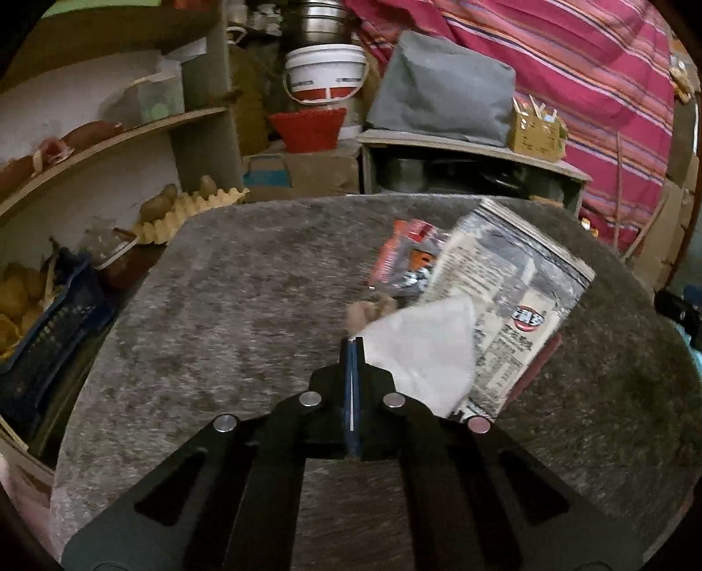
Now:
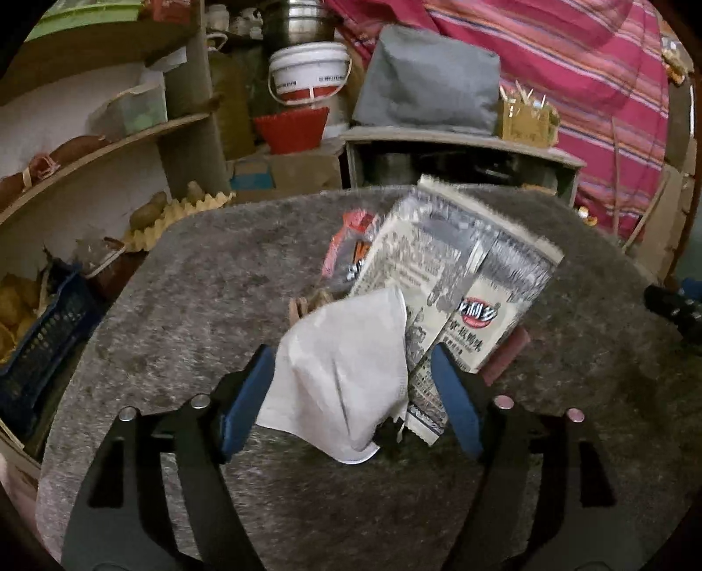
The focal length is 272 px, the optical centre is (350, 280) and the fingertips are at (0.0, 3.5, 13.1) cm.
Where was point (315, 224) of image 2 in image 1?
[346, 227]
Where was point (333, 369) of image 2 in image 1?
[407, 368]
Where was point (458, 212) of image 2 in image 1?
[515, 231]
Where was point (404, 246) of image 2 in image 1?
[468, 259]
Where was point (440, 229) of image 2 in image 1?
[499, 245]
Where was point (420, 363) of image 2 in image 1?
[478, 362]
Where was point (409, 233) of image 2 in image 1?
[472, 248]
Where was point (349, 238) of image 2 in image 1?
[401, 246]
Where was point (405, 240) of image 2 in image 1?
[468, 254]
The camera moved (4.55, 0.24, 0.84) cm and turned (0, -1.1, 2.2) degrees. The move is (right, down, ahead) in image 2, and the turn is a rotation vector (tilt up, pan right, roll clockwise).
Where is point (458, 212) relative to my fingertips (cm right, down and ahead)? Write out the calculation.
Same point in image 1: (515, 231)
Lens distortion: too large to triangulate
Depth ≈ 13.7 cm
Right of the camera ≈ 5.9 cm
Down from the camera ≈ -3.7 cm
Offset = (right, down, depth) - fingertips = (5.9, -3.7, 13.7) - (0.0, 3.5, 13.1) = (5.9, -7.2, 0.6) cm
Between the fingers? no
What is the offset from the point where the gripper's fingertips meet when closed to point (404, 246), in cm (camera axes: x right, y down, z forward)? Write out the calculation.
Same point in image 1: (468, 259)
Lens distortion: too large to triangulate
Depth ≈ 14.6 cm
Right of the camera = (x - centre x) · depth / focal length = (404 - 350) · 14.6 / 272 = 2.9 cm
Down from the camera = (y - centre y) · depth / focal length = (246 - 280) · 14.6 / 272 = -1.8 cm
Offset = (right, down, depth) - fingertips = (2.9, -1.8, 14.6) - (0.0, 3.5, 13.1) = (2.9, -5.3, 1.5) cm
Between the fingers? no
